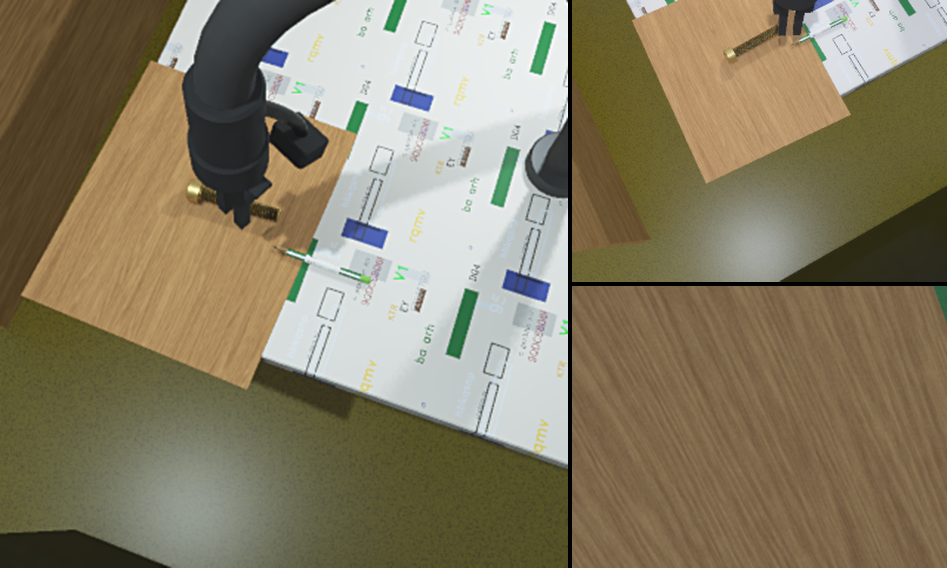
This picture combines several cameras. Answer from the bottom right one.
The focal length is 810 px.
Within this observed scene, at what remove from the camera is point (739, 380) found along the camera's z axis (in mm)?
245

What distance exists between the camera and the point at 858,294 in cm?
23.5

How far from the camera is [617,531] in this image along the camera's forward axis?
0.867ft

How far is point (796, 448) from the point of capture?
253 mm

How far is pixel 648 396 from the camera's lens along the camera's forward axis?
9.75 inches

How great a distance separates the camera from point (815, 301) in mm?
236

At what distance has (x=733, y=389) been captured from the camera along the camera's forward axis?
24.6cm

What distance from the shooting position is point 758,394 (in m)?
0.247

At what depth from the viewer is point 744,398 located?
0.247 m
